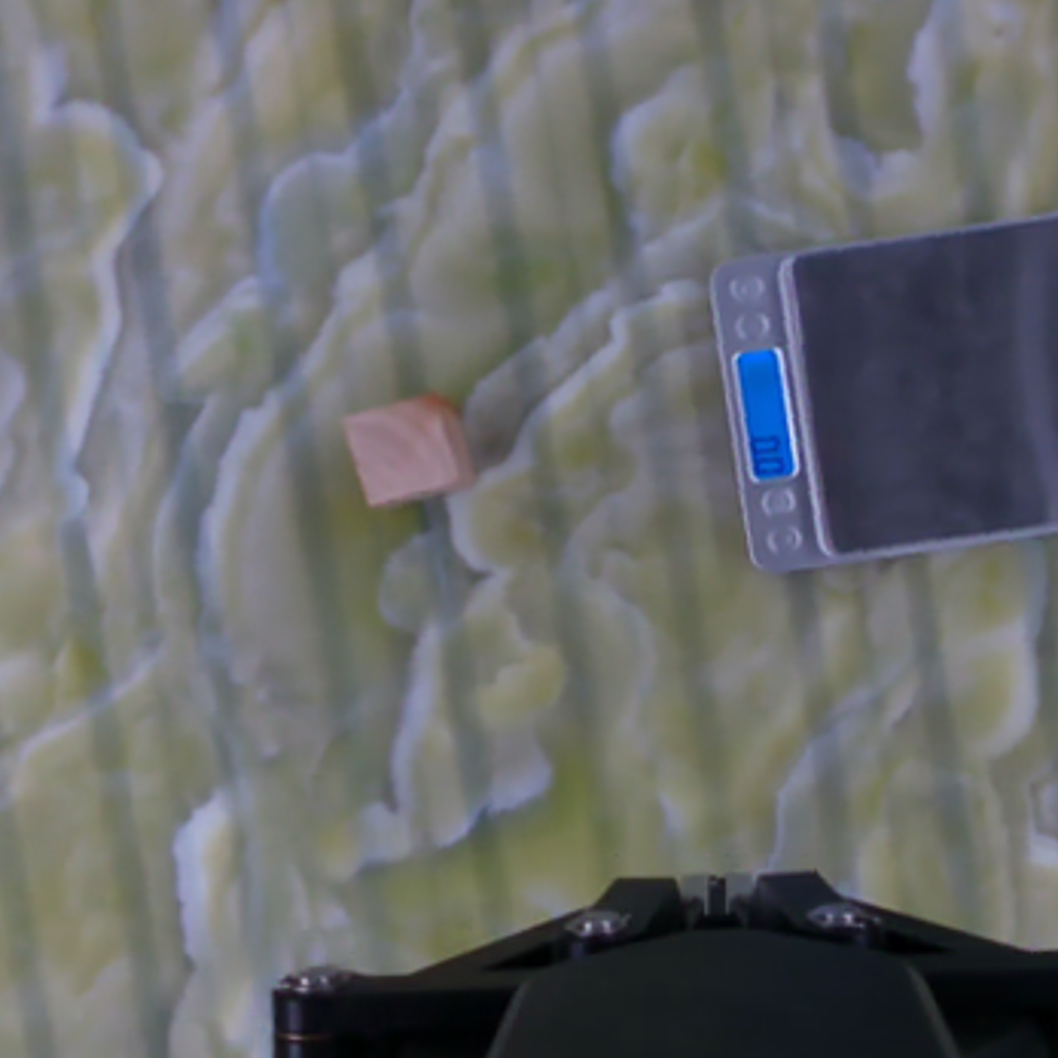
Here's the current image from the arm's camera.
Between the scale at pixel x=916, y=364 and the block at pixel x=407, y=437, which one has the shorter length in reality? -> The block.
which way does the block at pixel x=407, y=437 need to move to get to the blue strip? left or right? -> Right.
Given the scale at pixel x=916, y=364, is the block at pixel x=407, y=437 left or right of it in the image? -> Left.
